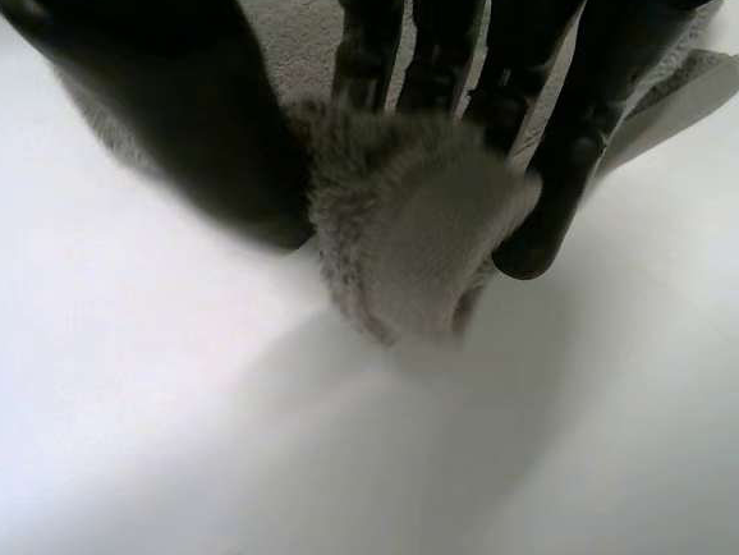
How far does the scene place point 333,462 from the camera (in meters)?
0.158

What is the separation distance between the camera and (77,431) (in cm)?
16.0

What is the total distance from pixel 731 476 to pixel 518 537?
0.239 feet

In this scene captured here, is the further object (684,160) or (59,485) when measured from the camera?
(684,160)

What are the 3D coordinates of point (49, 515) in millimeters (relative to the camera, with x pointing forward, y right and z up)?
(151, -95, -71)

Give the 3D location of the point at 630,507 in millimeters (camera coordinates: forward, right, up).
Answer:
(155, 81, -71)

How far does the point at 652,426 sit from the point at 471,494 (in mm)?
66

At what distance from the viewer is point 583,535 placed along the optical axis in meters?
0.152

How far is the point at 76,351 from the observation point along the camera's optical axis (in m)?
0.170

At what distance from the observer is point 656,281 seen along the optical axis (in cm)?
19.2

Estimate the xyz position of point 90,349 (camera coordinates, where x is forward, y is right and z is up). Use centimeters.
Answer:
(17.0, -9.4, -2.4)

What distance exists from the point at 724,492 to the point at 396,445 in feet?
0.339

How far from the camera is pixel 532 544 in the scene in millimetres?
151

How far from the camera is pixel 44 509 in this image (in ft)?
0.499

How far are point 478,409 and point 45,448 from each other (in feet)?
0.452

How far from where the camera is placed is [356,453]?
159 mm

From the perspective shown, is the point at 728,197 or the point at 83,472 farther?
the point at 728,197

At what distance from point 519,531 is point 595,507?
25 millimetres

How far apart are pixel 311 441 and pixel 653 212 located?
6.48 inches

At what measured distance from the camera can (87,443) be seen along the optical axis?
0.521 feet
